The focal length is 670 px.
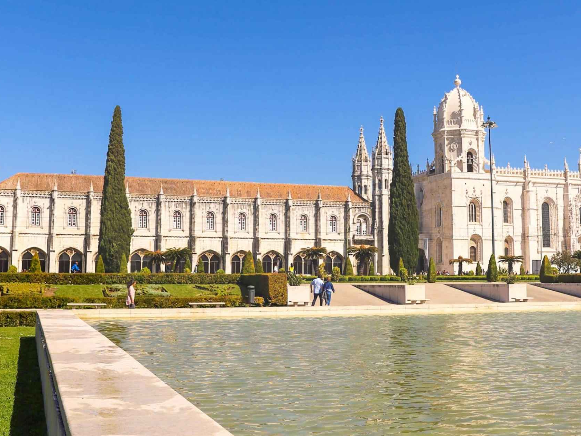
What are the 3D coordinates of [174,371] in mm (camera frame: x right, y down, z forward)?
(-2071, 2760, 12081)

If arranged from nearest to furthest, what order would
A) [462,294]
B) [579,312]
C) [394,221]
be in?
[579,312], [462,294], [394,221]

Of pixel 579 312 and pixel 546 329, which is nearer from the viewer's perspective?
pixel 546 329

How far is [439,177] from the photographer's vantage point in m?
68.8

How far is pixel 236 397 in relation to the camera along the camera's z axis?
981 cm

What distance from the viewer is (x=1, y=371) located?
12184 millimetres

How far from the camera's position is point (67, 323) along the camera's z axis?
1445 cm

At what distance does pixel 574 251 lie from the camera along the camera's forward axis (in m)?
68.6

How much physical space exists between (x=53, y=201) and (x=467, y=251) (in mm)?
39436

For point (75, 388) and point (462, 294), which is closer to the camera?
point (75, 388)

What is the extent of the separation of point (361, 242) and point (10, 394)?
5859 centimetres

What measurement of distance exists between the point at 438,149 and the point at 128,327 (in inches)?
2208

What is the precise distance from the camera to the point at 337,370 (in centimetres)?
1224

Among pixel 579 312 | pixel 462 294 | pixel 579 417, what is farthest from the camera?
pixel 462 294

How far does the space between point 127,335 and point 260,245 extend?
46.8 m

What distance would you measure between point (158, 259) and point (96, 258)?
5409mm

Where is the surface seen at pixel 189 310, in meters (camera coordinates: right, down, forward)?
(-3.82, 3.49, 25.47)

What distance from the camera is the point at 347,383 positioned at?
10949 mm

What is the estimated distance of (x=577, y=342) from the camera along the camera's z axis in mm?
16477

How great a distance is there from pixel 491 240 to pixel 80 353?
6196cm

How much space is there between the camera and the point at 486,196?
6766cm

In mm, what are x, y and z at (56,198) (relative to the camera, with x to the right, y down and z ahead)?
(-21015, -1756, 61092)

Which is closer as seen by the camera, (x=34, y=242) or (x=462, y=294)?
(x=462, y=294)
